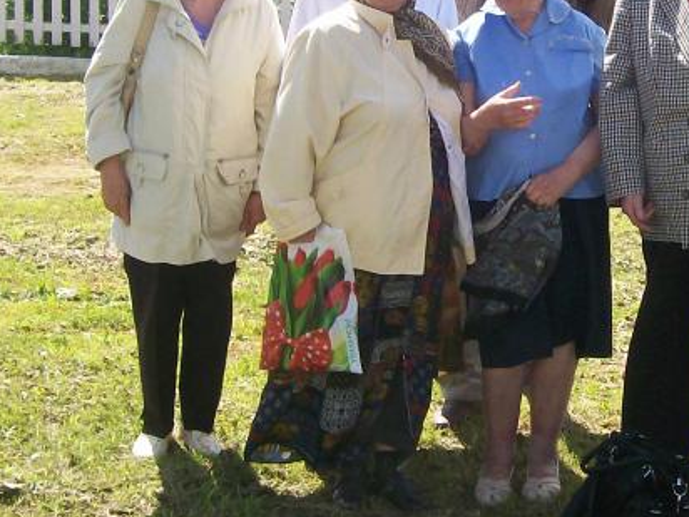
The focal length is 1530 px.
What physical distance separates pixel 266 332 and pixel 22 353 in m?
1.92

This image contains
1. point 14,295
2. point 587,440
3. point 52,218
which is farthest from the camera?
point 52,218

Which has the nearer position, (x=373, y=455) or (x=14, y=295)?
(x=373, y=455)

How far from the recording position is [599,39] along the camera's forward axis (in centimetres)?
474

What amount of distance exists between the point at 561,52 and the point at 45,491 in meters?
2.10

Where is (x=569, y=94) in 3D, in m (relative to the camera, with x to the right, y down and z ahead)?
(0.68, -0.50, 4.61)

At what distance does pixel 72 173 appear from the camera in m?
10.1

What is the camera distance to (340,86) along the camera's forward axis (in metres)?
4.43

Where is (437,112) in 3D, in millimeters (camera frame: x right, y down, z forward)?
(274, -432, 4551)

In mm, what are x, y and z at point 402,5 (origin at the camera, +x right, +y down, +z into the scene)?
(167, -743, 4495)

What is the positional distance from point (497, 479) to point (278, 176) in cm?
121

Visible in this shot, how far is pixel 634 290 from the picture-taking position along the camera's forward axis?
7306 millimetres

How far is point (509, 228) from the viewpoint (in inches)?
181

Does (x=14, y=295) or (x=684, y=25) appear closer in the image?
(x=684, y=25)

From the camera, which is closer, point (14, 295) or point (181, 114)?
point (181, 114)

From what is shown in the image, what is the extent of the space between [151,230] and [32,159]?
5.93 meters

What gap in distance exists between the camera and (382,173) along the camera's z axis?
4.48 metres

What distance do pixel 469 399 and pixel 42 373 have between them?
1626 mm

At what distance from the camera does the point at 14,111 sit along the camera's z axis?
12.9 metres

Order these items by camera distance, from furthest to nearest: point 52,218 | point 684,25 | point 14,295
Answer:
point 52,218 > point 14,295 > point 684,25

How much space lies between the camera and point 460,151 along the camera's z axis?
4.64 metres

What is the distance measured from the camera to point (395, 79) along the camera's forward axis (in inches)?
176

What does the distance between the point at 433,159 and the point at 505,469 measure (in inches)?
40.8
